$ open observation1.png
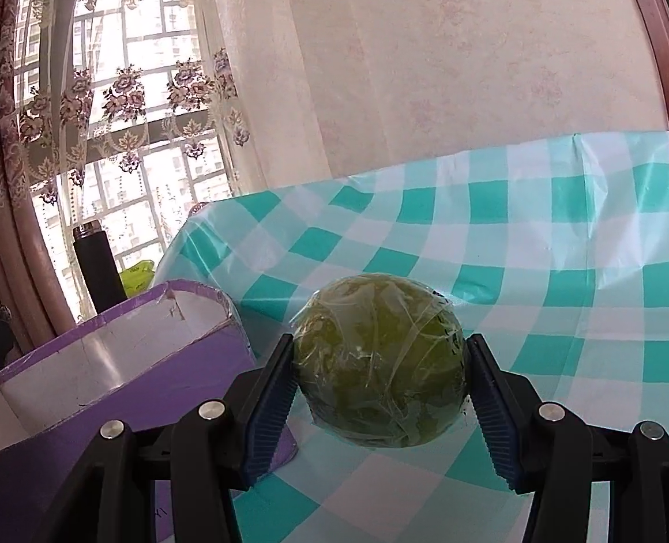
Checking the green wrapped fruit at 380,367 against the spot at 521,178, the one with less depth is the green wrapped fruit at 380,367.
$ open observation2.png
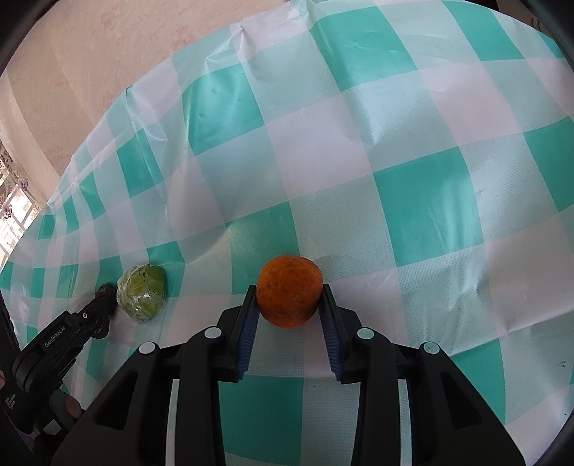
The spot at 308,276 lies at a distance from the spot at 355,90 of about 0.11 meters.
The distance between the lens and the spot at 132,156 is 0.17 meters.
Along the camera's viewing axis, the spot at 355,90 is 0.11 meters out.
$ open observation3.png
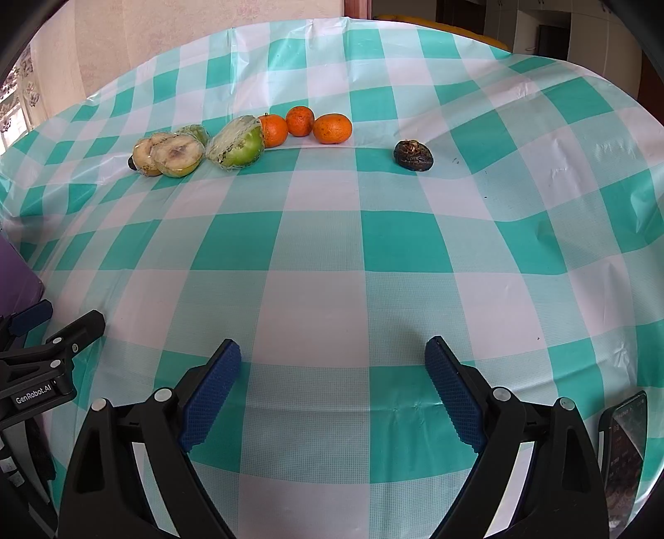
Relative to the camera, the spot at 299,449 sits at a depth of 0.09 meters.
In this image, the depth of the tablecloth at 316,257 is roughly 0.16 meters.
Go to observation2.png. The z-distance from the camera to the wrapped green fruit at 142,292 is 0.16 meters.
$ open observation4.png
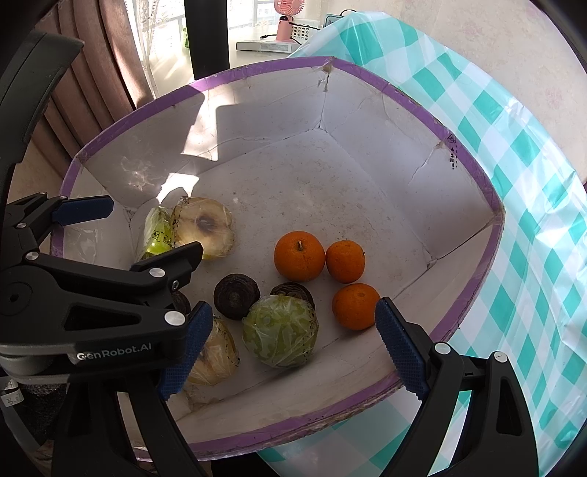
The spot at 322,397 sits 0.09 meters from the camera.
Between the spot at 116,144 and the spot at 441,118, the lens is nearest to the spot at 116,144.
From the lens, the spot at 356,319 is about 0.17 meters away.
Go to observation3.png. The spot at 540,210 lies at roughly 0.16 meters from the camera.
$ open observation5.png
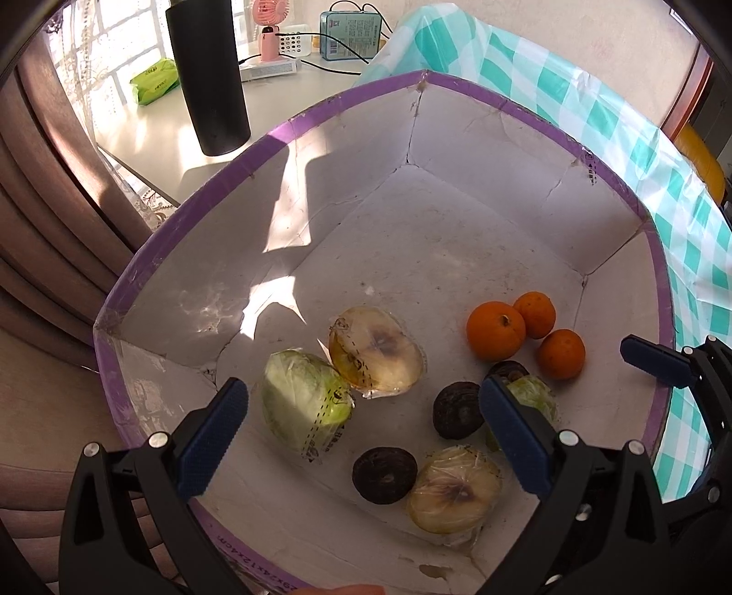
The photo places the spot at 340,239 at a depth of 0.24 meters.
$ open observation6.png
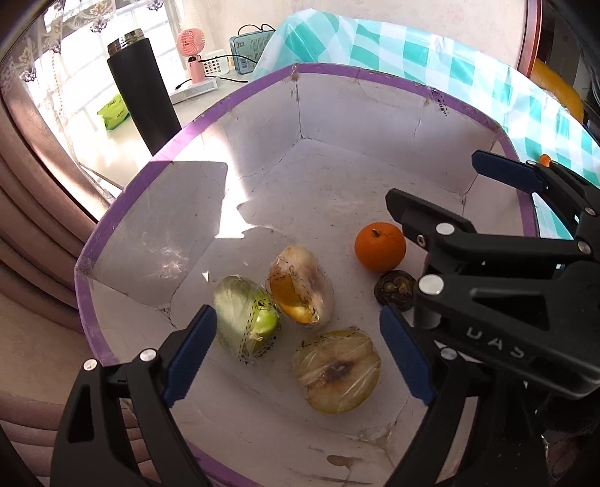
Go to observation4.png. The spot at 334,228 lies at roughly 0.23 meters from the camera.
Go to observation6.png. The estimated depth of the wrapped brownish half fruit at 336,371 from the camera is 0.14 meters.
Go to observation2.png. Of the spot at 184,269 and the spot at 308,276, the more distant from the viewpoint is the spot at 184,269.
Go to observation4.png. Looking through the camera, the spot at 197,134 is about 0.21 meters away.
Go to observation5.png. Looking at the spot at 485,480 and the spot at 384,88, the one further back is the spot at 384,88.
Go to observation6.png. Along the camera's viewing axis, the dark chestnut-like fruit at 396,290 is 0.17 meters out.
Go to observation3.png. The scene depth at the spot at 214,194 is 0.21 meters.
